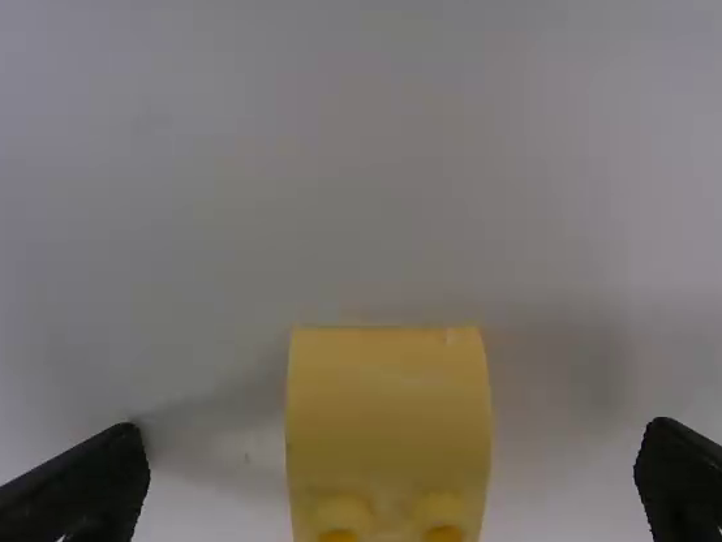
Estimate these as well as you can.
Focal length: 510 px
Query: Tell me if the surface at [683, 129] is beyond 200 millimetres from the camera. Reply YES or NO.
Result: NO
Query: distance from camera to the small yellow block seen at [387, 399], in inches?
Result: ~3.1 inches
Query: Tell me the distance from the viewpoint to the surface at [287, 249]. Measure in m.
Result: ~0.085 metres
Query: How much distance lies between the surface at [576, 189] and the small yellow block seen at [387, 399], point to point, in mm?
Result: ~45 millimetres
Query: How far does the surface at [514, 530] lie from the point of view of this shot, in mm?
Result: ~124 millimetres
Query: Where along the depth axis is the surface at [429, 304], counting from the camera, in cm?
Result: ~9.1 centimetres
